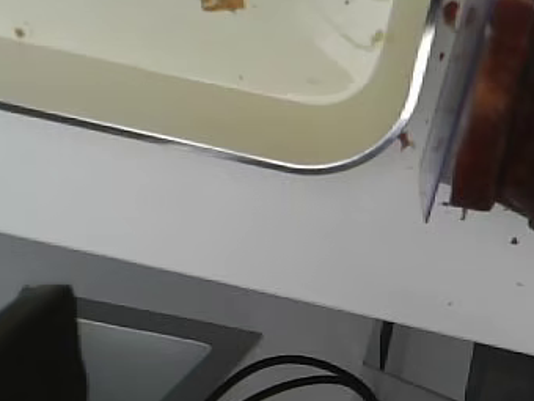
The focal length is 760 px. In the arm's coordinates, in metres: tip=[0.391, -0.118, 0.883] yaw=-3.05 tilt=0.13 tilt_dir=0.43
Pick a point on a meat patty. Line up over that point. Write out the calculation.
Meat patty: at (482, 147)
Spot straight below the gripper: (381, 114)
Error right in the image ≈ 0.024 m
Error up in the image ≈ 0.012 m (measured parallel to the ground, though from here the point appears below the landing spot)
Image right, in the arm's axes = (cos(yaw), sin(yaw)) = (cos(-3.05), sin(-3.05)) = (-0.996, -0.091)
Image up, in the arm's axes = (-sin(yaw), cos(yaw)) = (0.091, -0.996)
Move = error right · image right + error up · image up = 0.024 · (-0.996, -0.091) + 0.012 · (0.091, -0.996) = (-0.023, -0.014) m
Target = tip + move = (0.391, -0.118) + (-0.023, -0.014) = (0.368, -0.132) m
Distance to move = √((-0.023)² + (-0.014)²) = 0.027 m
Lined up before the move (within 0.02 m)? 0.027 ≥ 0.02, so no
